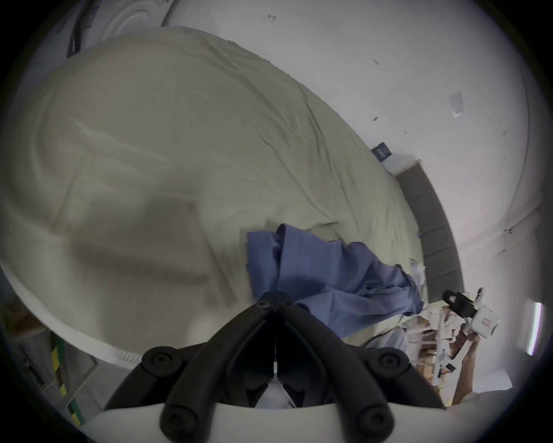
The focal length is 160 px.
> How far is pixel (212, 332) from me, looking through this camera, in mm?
About 114 mm.
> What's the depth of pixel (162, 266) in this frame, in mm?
About 109 mm.
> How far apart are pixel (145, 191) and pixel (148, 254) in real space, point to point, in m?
About 0.059 m.
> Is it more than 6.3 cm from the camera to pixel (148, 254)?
Yes.
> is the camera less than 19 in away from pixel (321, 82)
No.
